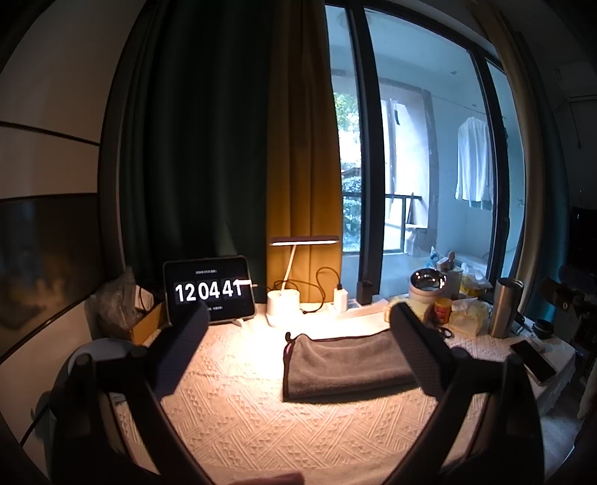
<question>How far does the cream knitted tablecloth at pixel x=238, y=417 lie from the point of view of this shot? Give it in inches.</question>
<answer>11.0 in</answer>
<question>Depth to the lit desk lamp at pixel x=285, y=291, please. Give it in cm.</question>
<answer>65.0 cm</answer>
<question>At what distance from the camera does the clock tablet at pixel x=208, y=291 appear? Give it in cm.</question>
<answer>58.2 cm</answer>
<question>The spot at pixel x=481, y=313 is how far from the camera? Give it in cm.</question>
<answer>44.4 cm</answer>
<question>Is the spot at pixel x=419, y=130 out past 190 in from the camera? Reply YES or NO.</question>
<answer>NO</answer>
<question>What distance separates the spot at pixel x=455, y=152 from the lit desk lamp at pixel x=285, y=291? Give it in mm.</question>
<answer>2213 mm</answer>
